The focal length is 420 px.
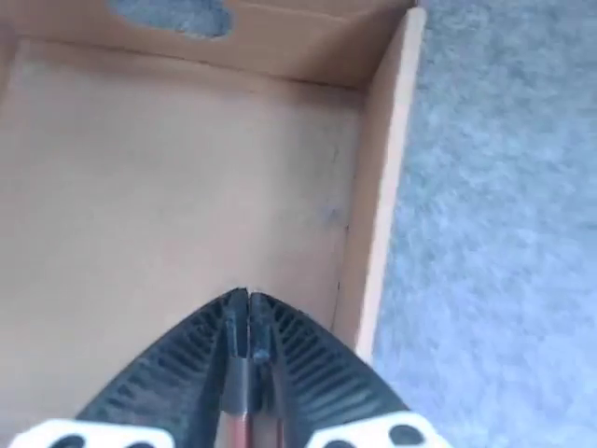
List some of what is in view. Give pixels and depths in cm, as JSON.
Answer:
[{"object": "thin copper-grey shank", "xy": [237, 393], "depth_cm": 11.6}, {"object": "brown cardboard box", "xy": [382, 186], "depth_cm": 13.0}]

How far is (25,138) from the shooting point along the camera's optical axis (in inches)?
8.15

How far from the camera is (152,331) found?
0.200m

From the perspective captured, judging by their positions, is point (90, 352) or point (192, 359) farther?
point (90, 352)

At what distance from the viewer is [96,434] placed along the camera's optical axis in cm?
7.4

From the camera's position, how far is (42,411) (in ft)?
0.647

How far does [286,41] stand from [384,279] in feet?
0.366

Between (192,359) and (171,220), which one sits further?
(171,220)

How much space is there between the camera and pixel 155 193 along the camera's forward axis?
0.206 m

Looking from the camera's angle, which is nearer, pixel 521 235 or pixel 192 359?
pixel 192 359

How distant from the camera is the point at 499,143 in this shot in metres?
0.196

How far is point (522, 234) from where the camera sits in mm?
192

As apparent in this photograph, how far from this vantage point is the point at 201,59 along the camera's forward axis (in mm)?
197

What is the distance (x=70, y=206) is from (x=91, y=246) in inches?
0.88

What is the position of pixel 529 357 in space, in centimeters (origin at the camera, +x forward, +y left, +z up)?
(18.9, -10.6, -6.3)

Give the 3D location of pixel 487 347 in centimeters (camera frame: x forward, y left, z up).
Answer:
(19.0, -8.8, -5.8)

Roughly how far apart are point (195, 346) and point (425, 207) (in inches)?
5.22

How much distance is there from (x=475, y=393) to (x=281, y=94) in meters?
0.162
